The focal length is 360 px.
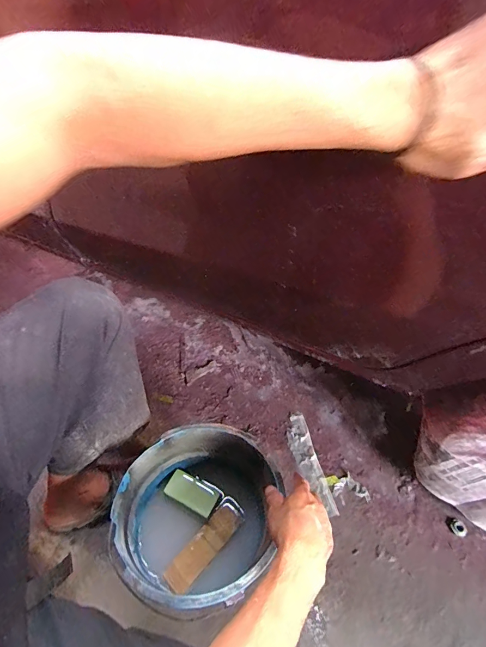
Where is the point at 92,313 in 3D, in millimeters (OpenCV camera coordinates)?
(-190, -13, 452)

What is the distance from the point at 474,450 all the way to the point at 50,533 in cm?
79.2

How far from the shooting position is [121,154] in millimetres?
235

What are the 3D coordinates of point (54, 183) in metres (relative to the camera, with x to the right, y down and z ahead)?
(-0.117, -0.087, 0.223)

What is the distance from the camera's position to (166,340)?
109.5 centimetres

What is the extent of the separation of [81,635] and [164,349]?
739 millimetres

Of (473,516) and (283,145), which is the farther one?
(473,516)

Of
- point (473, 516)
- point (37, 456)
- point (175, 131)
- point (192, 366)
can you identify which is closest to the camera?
point (175, 131)

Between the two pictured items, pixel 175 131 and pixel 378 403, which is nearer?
pixel 175 131

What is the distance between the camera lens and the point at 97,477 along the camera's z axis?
67.9cm

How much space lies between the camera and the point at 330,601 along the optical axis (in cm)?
65.7

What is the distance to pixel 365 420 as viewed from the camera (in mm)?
940

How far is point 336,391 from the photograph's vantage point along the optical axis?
39.25 inches

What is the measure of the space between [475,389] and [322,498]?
418 mm

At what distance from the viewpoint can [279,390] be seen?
0.999 meters

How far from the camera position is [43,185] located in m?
0.216

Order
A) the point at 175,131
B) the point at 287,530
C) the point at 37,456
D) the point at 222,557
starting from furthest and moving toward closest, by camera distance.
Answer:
the point at 222,557 > the point at 37,456 > the point at 287,530 > the point at 175,131

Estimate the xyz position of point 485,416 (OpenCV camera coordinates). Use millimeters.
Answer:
(382, 147, 562)

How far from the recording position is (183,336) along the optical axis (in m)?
1.115

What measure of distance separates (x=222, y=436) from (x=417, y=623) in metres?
0.483

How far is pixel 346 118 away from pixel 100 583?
0.797 m

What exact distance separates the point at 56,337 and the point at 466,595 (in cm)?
86.6

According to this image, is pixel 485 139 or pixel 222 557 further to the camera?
pixel 222 557
